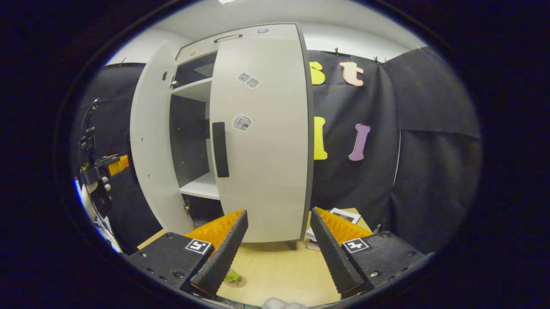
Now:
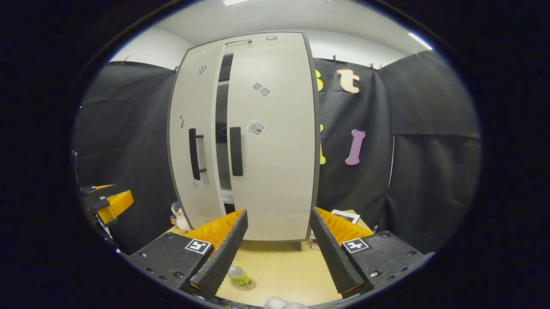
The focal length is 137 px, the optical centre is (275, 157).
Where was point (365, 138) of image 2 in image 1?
[370, 133]
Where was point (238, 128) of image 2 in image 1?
[221, 124]
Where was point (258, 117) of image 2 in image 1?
[244, 110]
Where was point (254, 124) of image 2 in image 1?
[240, 118]
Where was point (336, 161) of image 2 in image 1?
[338, 157]
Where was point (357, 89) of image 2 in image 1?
[361, 82]
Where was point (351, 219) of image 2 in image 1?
[351, 219]
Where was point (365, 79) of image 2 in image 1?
[370, 72]
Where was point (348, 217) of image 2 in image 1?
[348, 217]
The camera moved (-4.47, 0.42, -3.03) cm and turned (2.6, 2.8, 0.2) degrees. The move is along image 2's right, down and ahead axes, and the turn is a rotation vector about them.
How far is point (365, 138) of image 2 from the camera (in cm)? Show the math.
Match in image 1: (370, 133)
Lens distortion: too large to triangulate
Depth ≈ 88.4 cm
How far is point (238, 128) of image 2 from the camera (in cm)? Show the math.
Match in image 1: (221, 124)
Lens distortion: too large to triangulate
Depth ≈ 34.4 cm
